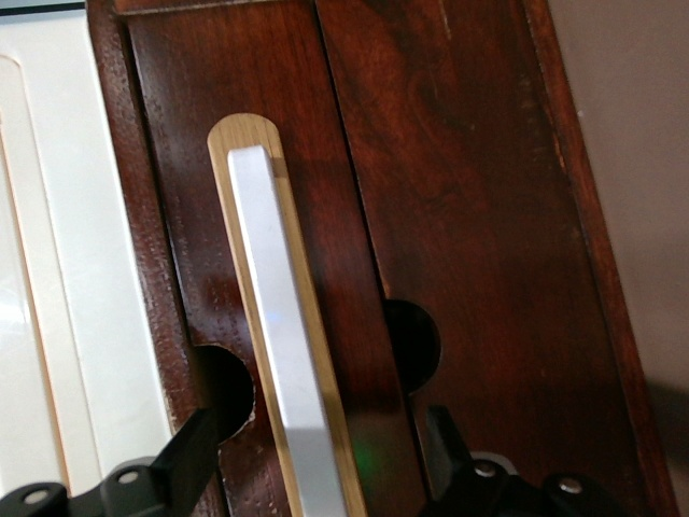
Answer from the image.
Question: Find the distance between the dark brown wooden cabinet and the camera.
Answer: about 180 mm

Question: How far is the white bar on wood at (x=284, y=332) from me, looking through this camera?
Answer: about 140 mm

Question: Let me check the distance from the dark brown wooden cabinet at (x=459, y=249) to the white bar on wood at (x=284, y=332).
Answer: about 85 mm

